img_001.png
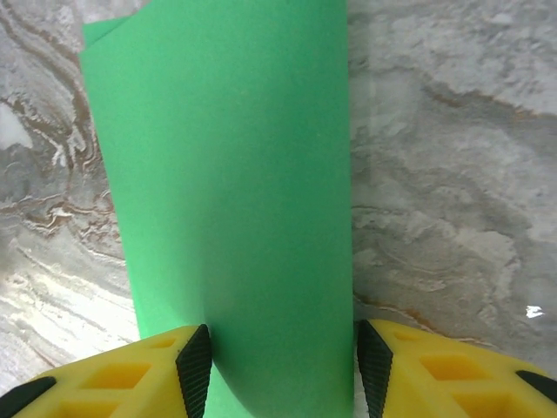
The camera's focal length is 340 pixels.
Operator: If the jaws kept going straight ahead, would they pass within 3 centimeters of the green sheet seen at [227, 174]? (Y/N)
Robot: N
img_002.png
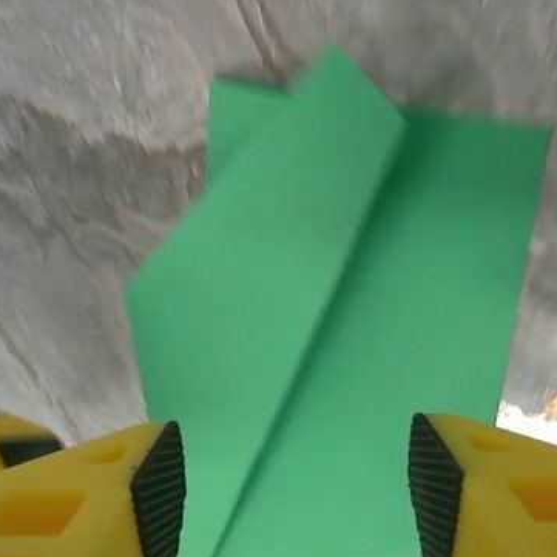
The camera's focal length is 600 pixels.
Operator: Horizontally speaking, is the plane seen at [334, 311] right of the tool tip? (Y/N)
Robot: Y
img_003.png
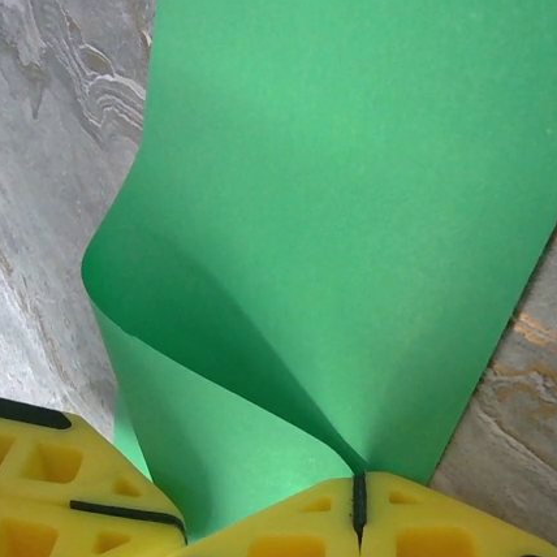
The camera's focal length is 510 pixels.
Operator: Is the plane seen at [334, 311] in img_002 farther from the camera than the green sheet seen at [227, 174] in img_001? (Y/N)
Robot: Y
